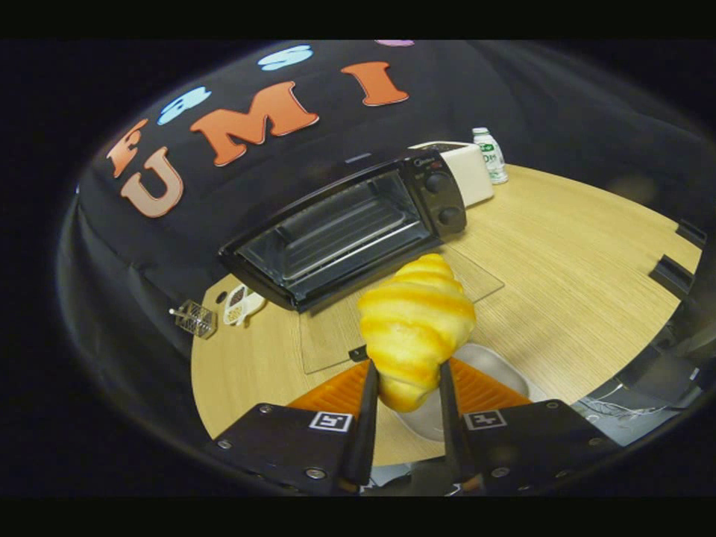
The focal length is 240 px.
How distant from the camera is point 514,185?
17.98 inches

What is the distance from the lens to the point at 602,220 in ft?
0.843

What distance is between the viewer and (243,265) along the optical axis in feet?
1.145

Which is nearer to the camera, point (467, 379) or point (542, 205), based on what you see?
point (467, 379)

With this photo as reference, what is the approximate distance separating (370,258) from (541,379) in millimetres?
327

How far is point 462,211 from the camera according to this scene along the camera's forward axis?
349 mm

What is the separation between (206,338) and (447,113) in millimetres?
1217

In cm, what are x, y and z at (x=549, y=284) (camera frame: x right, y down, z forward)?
(24.5, 2.2, 24.5)

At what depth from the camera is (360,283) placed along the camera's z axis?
0.427m

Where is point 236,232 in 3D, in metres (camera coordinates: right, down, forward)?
(-0.200, -0.067, 0.357)

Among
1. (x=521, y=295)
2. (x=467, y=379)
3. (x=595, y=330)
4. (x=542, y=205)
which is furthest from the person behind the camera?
(x=542, y=205)

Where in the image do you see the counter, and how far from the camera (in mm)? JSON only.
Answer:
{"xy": [574, 283], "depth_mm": 221}

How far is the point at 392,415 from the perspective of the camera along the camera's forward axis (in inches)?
8.79

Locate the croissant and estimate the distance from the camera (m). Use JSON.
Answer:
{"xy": [414, 332], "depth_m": 0.121}

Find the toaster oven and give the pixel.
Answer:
(343, 231)

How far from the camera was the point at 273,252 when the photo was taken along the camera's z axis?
0.473 metres

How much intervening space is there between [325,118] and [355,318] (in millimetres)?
774

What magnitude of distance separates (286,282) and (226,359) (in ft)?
0.914

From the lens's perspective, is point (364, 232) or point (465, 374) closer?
point (465, 374)

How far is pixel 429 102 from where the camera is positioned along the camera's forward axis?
69.5 centimetres
